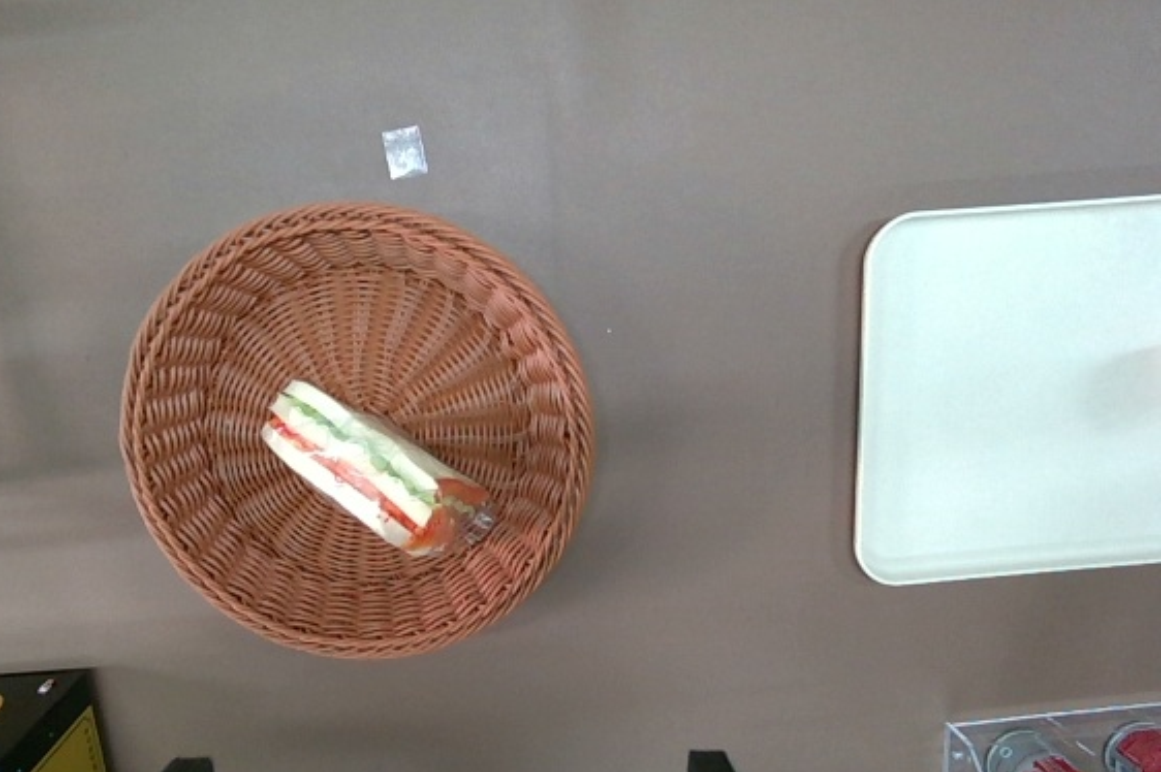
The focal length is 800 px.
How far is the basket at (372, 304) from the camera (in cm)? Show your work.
Real size ≈ 29.4 cm
Opposite edges: (120, 431), (591, 431)
Size in the image = 591 - 120 = 471 px
Distance from the camera = focal length * real size / size in the image = 800 * 29.4 / 471 = 49.9 cm
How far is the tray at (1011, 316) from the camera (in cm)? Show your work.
Real size ≈ 26.3 cm
Opposite edges: (1008, 207), (1008, 572)
Size in the image = 572 - 207 = 365 px
Distance from the camera = focal length * real size / size in the image = 800 * 26.3 / 365 = 57.6 cm
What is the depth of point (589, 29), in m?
0.501
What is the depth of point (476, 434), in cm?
54.5
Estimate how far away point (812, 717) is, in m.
0.623
